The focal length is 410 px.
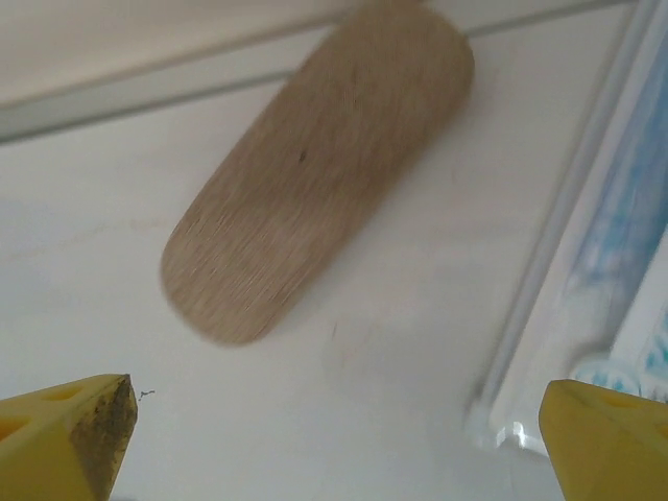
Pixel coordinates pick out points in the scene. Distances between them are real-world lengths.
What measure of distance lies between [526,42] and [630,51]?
39 mm

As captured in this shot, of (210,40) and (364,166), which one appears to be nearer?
(364,166)

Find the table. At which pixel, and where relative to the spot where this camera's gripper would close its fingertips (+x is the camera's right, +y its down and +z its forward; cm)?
(346, 343), offset (0.5, 0.8, 8.7)

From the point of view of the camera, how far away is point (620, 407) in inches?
2.99

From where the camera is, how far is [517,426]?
0.523 ft

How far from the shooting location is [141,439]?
0.670 feet

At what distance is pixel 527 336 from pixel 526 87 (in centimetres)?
10.4

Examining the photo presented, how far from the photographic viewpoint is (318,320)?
7.29 inches

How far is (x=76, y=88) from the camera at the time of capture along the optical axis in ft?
0.787

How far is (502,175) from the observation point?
0.170 meters

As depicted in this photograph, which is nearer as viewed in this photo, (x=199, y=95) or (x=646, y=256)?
(x=646, y=256)

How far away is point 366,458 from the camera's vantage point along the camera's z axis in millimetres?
174

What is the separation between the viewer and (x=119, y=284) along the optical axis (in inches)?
8.54

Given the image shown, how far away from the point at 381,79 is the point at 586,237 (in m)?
0.102

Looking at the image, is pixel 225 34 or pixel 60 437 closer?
pixel 60 437

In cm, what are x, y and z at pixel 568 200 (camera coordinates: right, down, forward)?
(9.5, -1.9, 16.2)

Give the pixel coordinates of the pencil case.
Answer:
(313,179)

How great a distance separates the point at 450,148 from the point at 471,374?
9.5 cm

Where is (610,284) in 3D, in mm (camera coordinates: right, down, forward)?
(107, 14, 155)
